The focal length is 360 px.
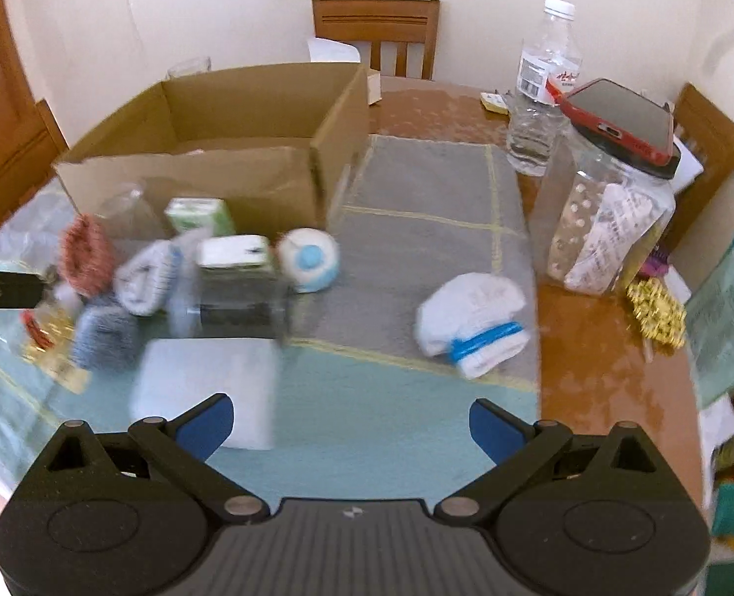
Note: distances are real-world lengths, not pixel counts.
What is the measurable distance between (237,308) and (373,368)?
9.7 centimetres

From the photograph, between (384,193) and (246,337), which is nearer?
(246,337)

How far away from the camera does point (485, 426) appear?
11.4 centimetres

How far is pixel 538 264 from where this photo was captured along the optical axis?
297mm

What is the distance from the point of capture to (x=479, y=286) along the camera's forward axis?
0.237 metres

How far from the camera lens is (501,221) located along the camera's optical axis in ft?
1.098

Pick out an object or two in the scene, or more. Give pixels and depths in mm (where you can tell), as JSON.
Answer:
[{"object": "white-and-blue sock", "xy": [474, 317], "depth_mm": 225}, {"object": "plastic jar", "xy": [607, 223], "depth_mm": 239}, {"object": "water bottle", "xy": [538, 100]}, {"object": "open cardboard box", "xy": [208, 169], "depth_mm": 240}, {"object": "red phone", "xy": [617, 120], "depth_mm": 166}]

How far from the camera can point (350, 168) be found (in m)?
0.336

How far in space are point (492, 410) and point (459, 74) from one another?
4.001 ft

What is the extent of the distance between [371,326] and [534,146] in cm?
29.5

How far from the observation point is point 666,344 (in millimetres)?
250

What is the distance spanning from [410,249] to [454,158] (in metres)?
0.171

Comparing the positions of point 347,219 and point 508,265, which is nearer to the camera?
point 508,265

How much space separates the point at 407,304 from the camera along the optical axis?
274 mm

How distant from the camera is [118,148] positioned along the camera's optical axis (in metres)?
0.345

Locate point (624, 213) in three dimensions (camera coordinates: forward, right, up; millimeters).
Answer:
(225, 197, 67)

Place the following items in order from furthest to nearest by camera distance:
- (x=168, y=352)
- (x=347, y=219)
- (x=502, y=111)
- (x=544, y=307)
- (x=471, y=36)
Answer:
1. (x=471, y=36)
2. (x=502, y=111)
3. (x=347, y=219)
4. (x=544, y=307)
5. (x=168, y=352)

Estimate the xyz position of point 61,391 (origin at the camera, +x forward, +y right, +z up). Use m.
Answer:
(0.220, -0.255, -0.075)
